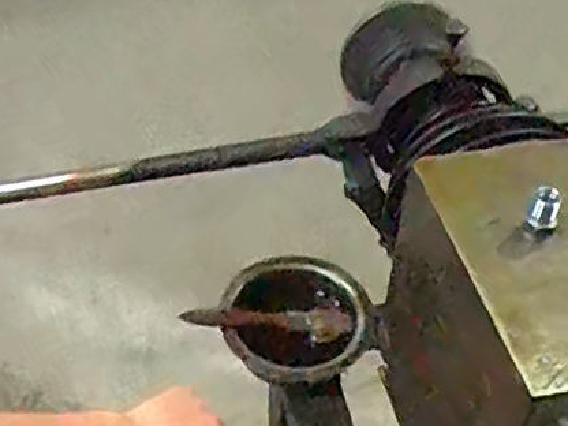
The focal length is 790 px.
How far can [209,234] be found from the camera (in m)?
1.437

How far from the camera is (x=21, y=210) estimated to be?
1266 mm

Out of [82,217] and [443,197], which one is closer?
[443,197]

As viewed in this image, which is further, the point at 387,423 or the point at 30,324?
the point at 30,324

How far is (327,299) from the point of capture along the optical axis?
0.723m

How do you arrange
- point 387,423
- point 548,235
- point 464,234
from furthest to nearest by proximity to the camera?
1. point 387,423
2. point 464,234
3. point 548,235

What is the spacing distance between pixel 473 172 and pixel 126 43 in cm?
21.9

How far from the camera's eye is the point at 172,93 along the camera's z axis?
51.5 cm

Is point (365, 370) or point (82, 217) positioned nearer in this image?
point (365, 370)

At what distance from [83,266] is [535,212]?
41.85 inches

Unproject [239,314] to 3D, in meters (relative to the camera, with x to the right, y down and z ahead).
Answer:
(-0.039, 0.090, 0.701)

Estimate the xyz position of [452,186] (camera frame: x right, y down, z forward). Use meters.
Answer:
(0.104, -0.016, 0.485)

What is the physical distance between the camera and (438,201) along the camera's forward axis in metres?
0.486

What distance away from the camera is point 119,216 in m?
1.323

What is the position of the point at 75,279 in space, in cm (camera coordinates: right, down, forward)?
(-35.9, 11.4, 136.7)

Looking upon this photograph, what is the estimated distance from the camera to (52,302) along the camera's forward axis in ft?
4.540

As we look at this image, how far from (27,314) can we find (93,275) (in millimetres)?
134

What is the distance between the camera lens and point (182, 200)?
1.379 meters

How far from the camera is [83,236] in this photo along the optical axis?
133.2 cm

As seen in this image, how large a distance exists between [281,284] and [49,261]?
723mm

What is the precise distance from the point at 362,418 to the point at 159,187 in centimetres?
74.3

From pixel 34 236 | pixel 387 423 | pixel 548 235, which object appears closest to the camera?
pixel 548 235

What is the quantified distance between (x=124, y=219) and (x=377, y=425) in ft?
2.492
